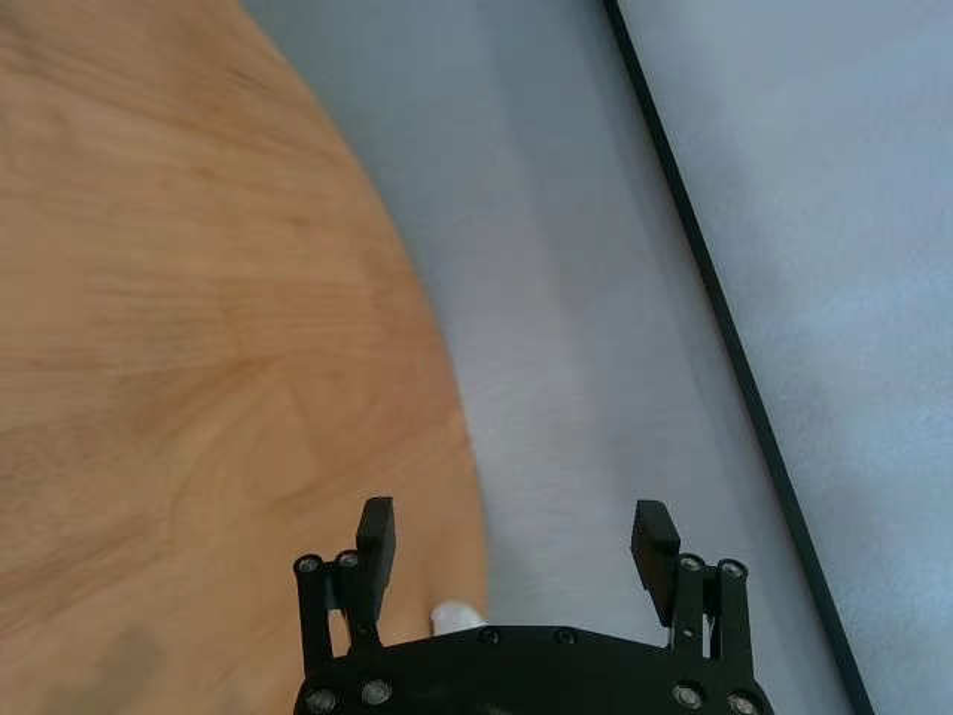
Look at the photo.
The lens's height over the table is twenty-one centimetres.
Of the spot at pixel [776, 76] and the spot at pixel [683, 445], the spot at pixel [776, 76] is higher.
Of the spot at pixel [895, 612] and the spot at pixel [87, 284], the spot at pixel [895, 612] is higher.
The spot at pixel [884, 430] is thirty-two centimetres above the table.
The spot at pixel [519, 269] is nine centimetres above the table.
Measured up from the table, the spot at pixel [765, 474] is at twenty-four centimetres.
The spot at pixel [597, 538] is nine centimetres above the table.
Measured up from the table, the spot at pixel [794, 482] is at twenty-five centimetres.
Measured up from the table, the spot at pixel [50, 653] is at zero centimetres.
